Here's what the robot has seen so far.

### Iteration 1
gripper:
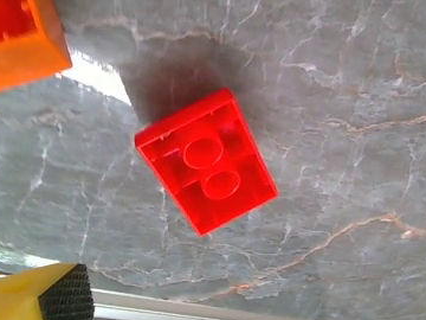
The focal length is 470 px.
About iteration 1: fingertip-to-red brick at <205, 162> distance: 60 mm

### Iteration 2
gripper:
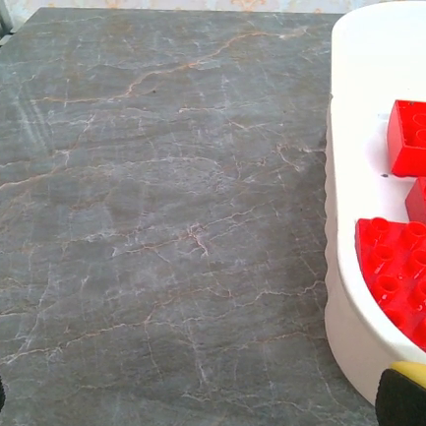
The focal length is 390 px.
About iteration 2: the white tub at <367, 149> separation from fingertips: 208 mm
